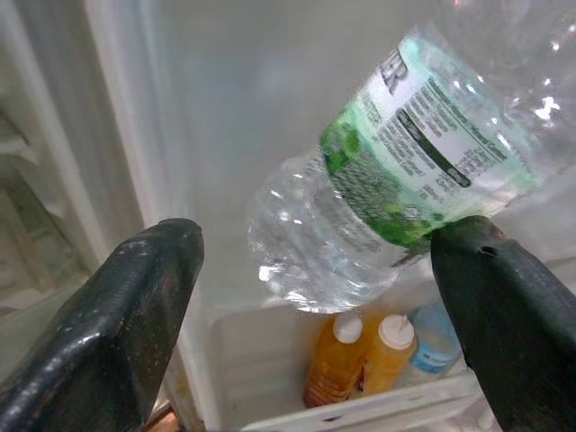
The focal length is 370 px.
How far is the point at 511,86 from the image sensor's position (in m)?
0.083

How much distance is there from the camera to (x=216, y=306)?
0.234 meters

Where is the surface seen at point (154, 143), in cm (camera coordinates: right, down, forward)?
(-7.0, -3.6, 18.6)

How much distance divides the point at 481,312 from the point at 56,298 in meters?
0.445

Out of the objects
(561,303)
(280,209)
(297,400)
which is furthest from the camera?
(297,400)

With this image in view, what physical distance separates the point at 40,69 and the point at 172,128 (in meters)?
0.084

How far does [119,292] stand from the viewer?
0.201 feet

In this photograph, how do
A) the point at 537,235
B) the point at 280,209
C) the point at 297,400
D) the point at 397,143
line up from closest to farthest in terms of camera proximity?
the point at 397,143 < the point at 280,209 < the point at 537,235 < the point at 297,400

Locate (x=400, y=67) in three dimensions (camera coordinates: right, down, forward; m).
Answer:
(0.025, -0.034, 0.085)

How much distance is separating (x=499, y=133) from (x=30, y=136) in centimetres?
31.7

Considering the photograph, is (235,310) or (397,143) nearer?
(397,143)

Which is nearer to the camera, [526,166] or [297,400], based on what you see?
[526,166]

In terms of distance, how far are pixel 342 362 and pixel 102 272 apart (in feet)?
1.268

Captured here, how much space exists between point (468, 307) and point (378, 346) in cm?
37.7

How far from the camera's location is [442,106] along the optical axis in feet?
0.254

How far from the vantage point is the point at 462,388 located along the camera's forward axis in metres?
0.460

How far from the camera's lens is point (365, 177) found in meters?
0.097

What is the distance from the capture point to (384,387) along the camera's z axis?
0.461 metres

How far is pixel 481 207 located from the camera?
0.087m

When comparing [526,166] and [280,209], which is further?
[280,209]

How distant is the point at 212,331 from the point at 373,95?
197mm

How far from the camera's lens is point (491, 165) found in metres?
0.077

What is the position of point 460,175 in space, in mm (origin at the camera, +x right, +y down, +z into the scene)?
(37, -9, 80)
